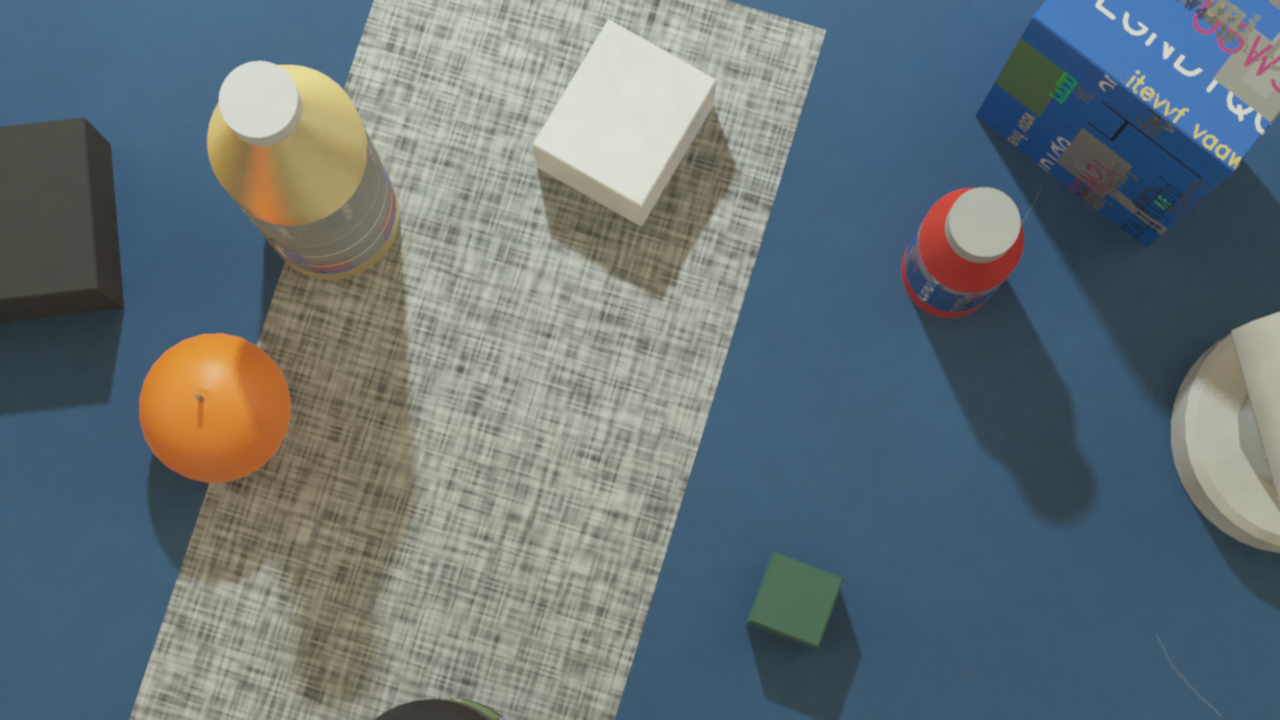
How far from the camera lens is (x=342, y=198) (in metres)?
0.89

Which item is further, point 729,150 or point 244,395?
point 729,150

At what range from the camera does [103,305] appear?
1005mm

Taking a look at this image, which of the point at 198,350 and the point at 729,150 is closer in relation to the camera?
the point at 198,350

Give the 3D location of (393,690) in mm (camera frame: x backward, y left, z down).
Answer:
(-992, 113, 151)

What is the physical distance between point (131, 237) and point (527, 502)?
226mm

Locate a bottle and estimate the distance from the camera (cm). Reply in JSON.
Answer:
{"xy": [963, 251], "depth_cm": 91.5}

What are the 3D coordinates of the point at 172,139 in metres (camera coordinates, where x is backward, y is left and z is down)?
(-1.031, 0.222, -0.105)

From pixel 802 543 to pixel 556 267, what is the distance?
0.17 metres

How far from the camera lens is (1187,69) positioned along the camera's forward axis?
2.878 ft

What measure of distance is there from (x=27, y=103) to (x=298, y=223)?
8.38 inches

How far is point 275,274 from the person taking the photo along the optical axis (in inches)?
40.21

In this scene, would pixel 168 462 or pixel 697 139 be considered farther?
pixel 697 139

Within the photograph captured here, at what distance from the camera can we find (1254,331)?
0.90 meters

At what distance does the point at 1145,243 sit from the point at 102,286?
1.580 feet

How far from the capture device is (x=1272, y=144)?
3.381 ft

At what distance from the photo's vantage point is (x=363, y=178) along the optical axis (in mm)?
907

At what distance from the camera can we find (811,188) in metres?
1.03
